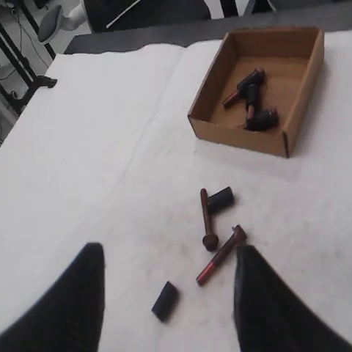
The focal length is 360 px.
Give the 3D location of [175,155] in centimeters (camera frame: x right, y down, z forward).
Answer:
(0.0, -2.8, 48.3)

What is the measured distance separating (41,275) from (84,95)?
33.1 cm

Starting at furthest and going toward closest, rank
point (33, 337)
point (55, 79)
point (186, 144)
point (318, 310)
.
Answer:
1. point (55, 79)
2. point (186, 144)
3. point (318, 310)
4. point (33, 337)

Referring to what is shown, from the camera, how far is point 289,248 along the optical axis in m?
0.353

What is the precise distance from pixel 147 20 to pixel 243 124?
0.805 meters

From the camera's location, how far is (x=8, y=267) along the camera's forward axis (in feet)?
1.637

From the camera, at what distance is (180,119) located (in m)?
0.519

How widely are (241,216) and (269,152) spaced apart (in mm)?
82

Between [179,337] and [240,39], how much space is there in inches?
15.79

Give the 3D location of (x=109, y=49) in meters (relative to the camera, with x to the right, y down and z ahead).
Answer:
(-0.133, -0.253, 0.720)

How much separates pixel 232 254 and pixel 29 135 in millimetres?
451

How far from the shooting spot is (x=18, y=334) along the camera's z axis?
0.078 metres

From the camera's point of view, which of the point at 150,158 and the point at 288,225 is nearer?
the point at 288,225

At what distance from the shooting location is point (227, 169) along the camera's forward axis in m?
0.433

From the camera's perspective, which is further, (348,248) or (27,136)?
(27,136)

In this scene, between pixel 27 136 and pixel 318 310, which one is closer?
pixel 318 310

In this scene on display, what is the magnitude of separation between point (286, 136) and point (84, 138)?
333mm

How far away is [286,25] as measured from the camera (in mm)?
546

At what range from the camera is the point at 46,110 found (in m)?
0.682

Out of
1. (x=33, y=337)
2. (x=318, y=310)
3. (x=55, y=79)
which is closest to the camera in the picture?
(x=33, y=337)

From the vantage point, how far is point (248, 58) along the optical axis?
53.5cm

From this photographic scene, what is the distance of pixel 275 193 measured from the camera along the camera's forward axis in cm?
38.9

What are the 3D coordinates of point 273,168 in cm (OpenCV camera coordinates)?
(10.9, -0.9, 40.6)
